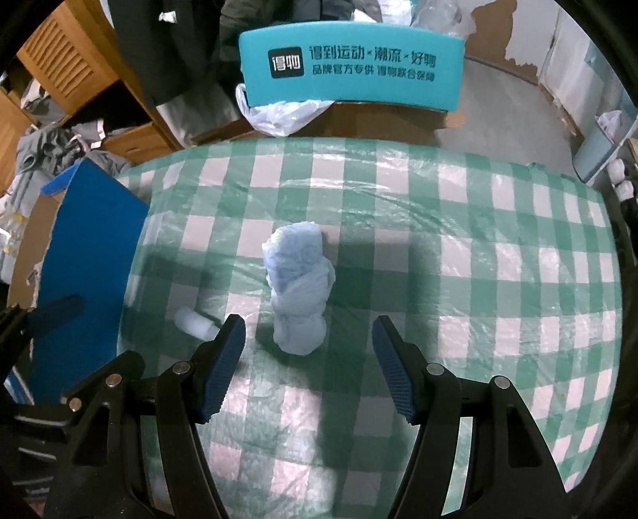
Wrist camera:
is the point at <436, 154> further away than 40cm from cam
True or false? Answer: false
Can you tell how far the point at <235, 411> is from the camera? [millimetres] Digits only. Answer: 171
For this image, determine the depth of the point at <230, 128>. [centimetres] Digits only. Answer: 64.0
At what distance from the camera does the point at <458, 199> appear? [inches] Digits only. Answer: 7.5
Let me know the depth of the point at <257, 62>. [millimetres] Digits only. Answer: 279
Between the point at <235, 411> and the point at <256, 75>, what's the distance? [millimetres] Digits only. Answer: 431
